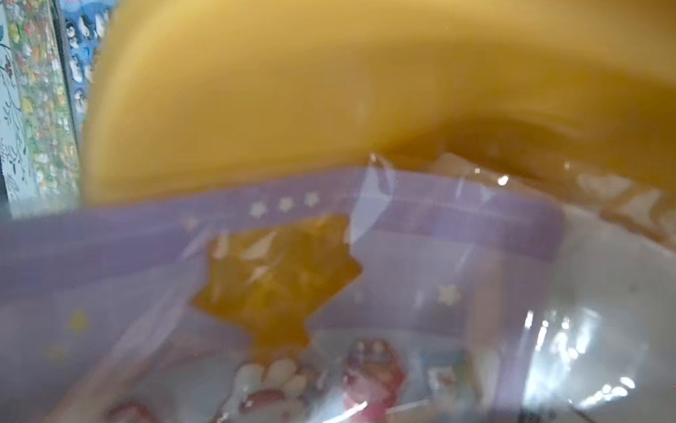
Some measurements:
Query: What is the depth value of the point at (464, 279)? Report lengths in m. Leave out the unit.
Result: 0.087
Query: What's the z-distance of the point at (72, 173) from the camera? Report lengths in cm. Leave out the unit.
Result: 32.5
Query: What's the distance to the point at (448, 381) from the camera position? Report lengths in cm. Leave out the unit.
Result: 9.1
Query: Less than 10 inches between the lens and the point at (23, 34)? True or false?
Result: false
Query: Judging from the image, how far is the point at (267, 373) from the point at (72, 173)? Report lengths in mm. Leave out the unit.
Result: 273
